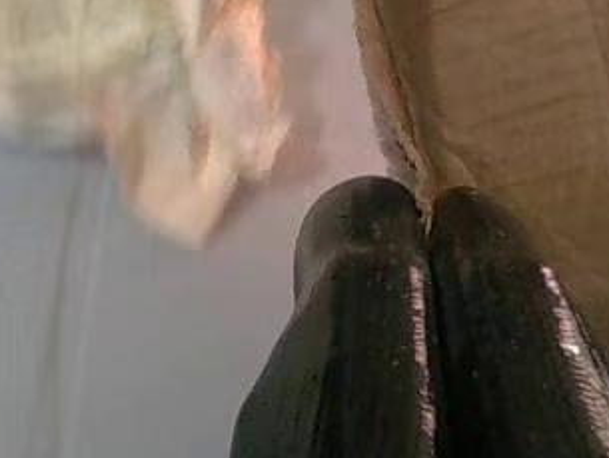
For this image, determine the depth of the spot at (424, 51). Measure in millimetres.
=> It's 127 millimetres away.
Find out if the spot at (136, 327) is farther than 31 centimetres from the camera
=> no
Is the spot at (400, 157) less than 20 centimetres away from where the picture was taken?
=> yes
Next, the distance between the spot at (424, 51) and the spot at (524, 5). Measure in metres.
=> Close to 0.017 metres.
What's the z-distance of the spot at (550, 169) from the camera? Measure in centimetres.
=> The camera is 12.2 centimetres from the spot at (550, 169).
